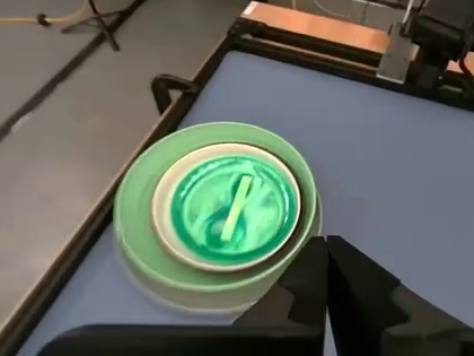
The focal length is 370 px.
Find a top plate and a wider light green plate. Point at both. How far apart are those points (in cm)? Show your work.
Top plate: at (227, 211), depth ≈ 47.1 cm
Wider light green plate: at (137, 217), depth ≈ 44.7 cm
Offset in the image plane ≈ 10.7 cm
Depth offset = 47.1 - 44.7 = 2.4 cm
Total distance = √(offset in the image plane² + depth offset²) = √(10.7² + 2.4²) = 11.0 cm
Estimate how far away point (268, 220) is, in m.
0.465
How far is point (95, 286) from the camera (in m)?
0.433
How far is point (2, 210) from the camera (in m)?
1.541
